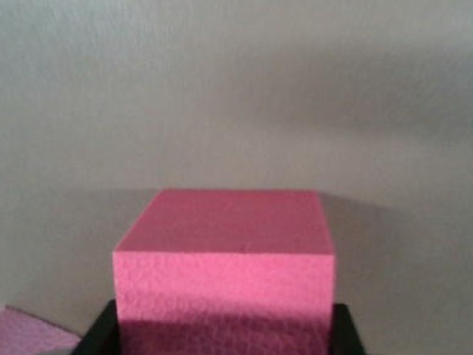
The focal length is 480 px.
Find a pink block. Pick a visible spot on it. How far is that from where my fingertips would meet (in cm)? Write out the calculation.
Where the fingertips would meet: at (227, 338), depth ≈ 16.4 cm
Pink block: at (224, 272), depth ≈ 13.4 cm
Ahead = object depth − fingertip depth = 13.4 − 16.4 = -3.0 cm
Right of the fingertips ≈ 0.1 cm
Down from the fingertips ≈ -3.0 cm
Distance = √(ahead² + right² + down²) = √((-3.0)² + 0.1² + (-3.0)²) = 4.2 cm
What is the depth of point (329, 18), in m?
0.173
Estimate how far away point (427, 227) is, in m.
0.188
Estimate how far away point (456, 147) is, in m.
0.181
